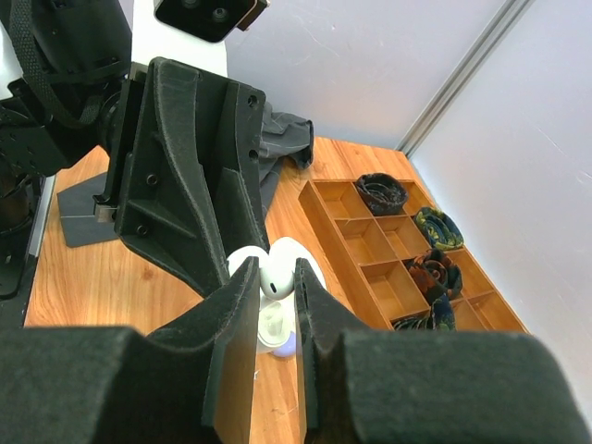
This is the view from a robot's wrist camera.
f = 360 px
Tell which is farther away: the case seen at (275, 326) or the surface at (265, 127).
The surface at (265, 127).
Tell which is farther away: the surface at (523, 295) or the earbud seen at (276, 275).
The surface at (523, 295).
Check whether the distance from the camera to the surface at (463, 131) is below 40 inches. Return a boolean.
True
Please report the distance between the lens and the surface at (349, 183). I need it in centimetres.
63.7 centimetres.
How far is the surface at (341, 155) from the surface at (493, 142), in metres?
0.302 metres.
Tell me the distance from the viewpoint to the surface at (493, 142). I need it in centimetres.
71.0 centimetres.
